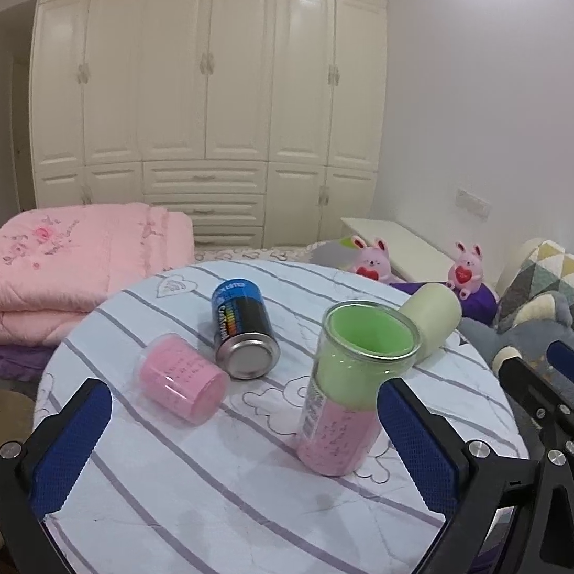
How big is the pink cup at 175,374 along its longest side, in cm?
8.1 cm

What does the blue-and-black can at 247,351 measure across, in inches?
2.3 in

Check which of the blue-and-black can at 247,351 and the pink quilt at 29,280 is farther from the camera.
the pink quilt

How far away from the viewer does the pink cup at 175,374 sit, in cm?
26.0 cm

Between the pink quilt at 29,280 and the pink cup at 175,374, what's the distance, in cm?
75.1 cm

